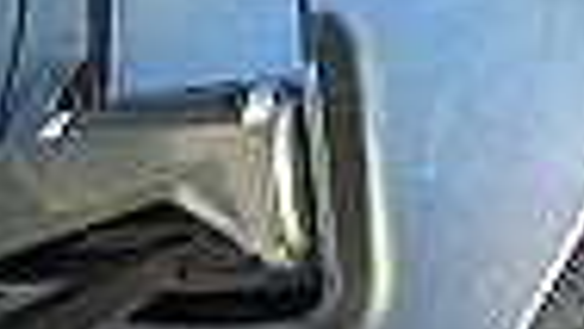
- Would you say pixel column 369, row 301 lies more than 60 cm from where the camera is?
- Nope.
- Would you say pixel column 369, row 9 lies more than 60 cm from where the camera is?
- Nope.
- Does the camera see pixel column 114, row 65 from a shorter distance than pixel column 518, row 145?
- Nope.
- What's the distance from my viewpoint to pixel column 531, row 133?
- 36.4 cm, roughly.
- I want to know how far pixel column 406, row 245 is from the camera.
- Roughly 38.3 cm from the viewpoint.
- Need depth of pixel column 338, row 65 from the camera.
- I'd say 39.7 cm.
